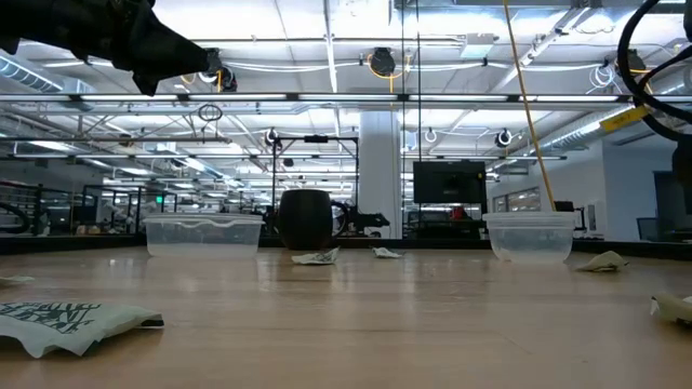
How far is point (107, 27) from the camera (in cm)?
34.0
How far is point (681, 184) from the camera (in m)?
0.300
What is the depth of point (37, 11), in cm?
36.7
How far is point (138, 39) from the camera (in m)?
0.378
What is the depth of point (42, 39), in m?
0.388
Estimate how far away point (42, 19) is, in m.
0.370
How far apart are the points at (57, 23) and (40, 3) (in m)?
0.023
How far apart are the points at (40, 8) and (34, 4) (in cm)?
0.6
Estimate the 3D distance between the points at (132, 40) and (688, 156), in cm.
51.2
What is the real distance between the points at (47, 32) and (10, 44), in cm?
4.9
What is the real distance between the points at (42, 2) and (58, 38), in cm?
3.4
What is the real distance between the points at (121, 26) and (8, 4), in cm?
11.3
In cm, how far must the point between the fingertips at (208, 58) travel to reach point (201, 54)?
1.7
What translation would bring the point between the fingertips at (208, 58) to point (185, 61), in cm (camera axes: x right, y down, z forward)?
-3.0, 0.0, 0.7
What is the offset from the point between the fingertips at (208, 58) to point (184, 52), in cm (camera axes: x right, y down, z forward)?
-1.7, 0.3, -2.6
